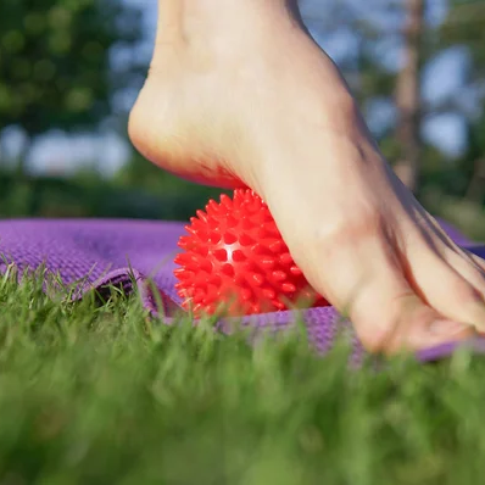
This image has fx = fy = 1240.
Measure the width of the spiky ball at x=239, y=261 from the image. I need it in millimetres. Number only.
83

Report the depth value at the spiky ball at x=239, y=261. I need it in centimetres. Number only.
64.2

